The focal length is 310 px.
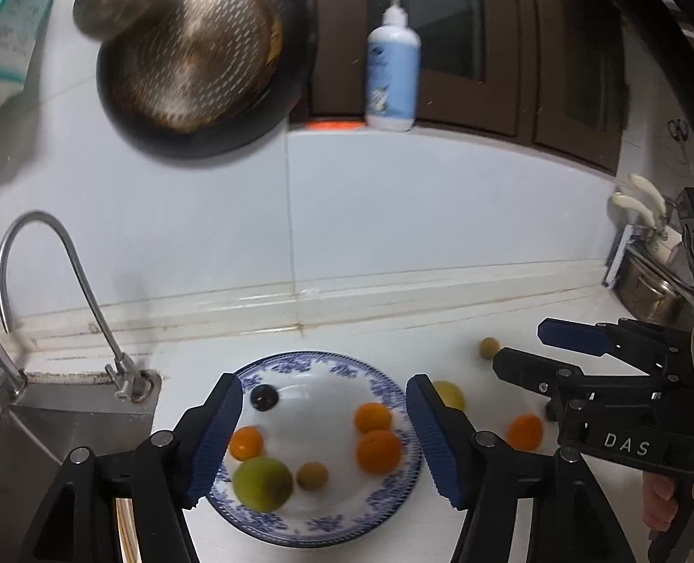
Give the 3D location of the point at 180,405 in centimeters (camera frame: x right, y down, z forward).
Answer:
(-18.1, 13.5, 27.9)

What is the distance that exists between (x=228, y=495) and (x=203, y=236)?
27.2cm

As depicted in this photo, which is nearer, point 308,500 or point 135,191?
point 308,500

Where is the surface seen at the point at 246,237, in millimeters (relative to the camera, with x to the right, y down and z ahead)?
(-115, -51, 337)

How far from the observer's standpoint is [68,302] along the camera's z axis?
0.30 metres

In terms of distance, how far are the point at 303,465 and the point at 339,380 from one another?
0.11 metres

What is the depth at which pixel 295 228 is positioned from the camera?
346 millimetres

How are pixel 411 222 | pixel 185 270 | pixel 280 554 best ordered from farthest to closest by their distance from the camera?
pixel 411 222
pixel 185 270
pixel 280 554

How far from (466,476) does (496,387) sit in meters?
0.31

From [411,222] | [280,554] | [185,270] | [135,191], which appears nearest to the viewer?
[280,554]

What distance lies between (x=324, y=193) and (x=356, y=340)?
0.19m

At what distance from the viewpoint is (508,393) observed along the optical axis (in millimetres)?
312

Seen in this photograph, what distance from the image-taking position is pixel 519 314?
44.4cm

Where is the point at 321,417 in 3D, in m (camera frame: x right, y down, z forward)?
(-0.024, 0.135, 0.281)

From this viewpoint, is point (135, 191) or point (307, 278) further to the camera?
point (307, 278)

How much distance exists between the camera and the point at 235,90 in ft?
0.71

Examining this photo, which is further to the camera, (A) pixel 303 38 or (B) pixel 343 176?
(B) pixel 343 176

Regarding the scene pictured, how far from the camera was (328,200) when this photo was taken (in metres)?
0.34

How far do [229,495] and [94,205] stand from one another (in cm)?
34.2

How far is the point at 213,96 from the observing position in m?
0.21

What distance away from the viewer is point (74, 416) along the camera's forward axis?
9.67 inches

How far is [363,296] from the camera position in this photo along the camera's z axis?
1.323 ft

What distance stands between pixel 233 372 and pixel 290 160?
0.814 ft
